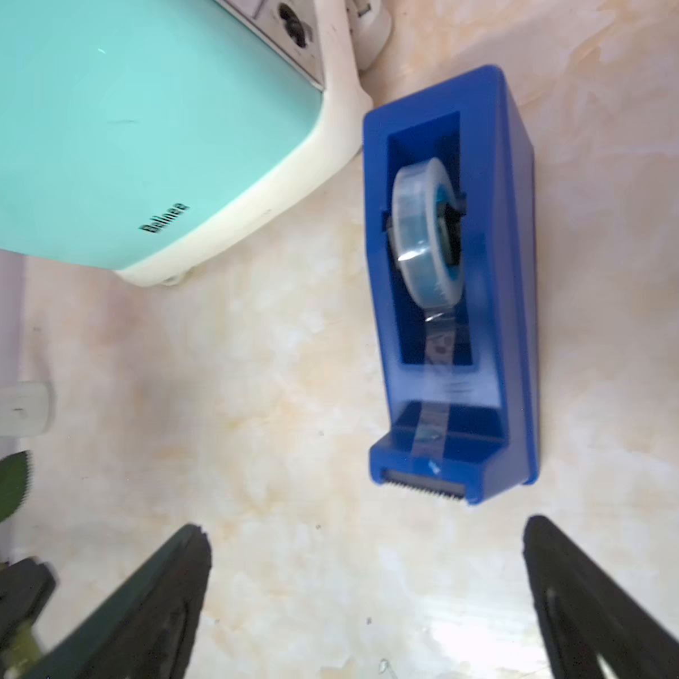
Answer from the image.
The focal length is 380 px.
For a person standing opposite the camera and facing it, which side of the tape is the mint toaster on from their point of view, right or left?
right

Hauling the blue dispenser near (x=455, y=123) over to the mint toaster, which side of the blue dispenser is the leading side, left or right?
left

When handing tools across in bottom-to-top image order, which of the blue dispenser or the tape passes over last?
the blue dispenser

